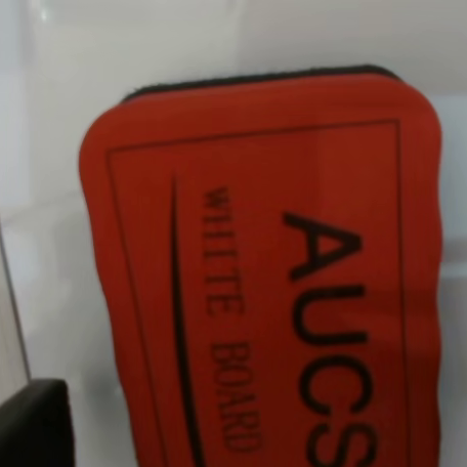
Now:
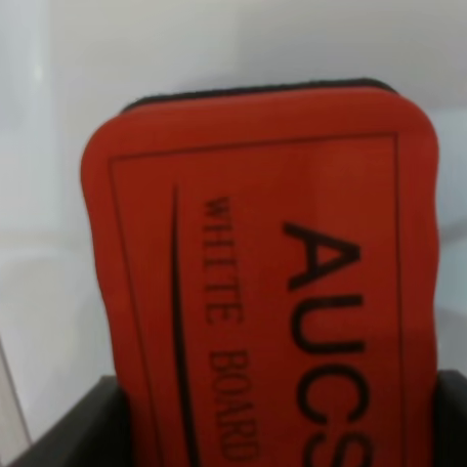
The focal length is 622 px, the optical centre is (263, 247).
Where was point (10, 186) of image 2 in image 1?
[54, 59]
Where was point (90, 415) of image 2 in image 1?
on the gripper
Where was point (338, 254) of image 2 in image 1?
moved
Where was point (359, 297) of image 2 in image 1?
moved
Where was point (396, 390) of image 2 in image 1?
moved
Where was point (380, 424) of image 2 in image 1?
moved
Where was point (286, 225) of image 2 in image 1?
moved
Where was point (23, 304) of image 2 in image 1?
[47, 226]
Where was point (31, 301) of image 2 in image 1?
[59, 224]
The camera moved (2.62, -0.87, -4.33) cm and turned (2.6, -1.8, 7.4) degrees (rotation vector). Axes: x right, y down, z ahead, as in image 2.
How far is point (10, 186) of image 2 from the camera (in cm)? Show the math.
Match in image 1: (54, 59)
Lens distortion: small
Without the rotation = (54, 59) rotated by (-2.6, 1.8, -7.4) degrees = (58, 118)
Parallax in y = 118 - 186 = -68 px
Pixels from centre = 118 - 247 = -129 px
Depth = (focal length × move down - pixels from centre × move ahead) / parallax = (622 × (-0.87) - (-129) × (-4.33)) / (-68) = (-541.14 - 558.57) / (-68) = -1099.71 / (-68) = 16.2 cm
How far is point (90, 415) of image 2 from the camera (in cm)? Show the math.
Match in image 1: it moves with the camera, so can't triangulate
Depth by eye ≈ 10.0 cm
